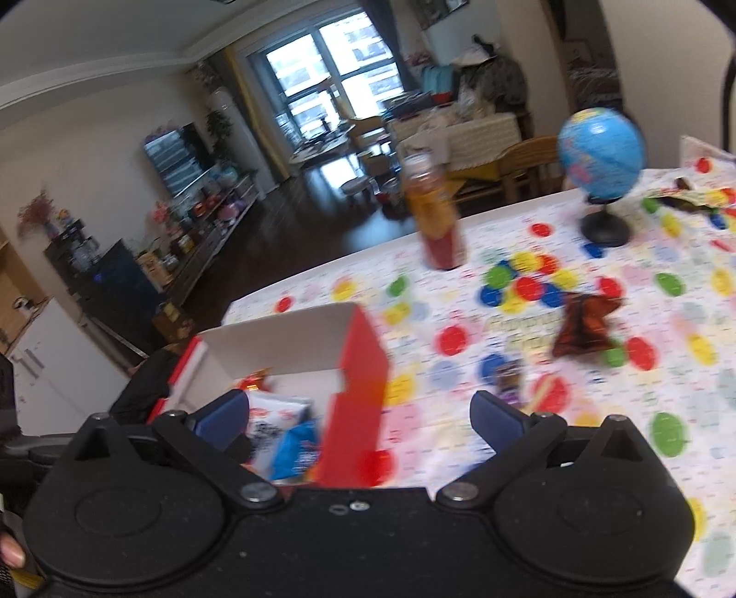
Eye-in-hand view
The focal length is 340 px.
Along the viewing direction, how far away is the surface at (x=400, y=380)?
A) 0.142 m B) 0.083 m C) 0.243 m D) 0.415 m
D
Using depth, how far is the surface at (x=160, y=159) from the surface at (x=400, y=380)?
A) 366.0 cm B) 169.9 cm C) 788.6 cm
A
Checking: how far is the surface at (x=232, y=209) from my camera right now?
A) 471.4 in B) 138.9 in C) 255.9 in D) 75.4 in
B
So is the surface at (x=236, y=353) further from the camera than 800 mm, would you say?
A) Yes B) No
B
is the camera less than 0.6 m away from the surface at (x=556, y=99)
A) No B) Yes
A
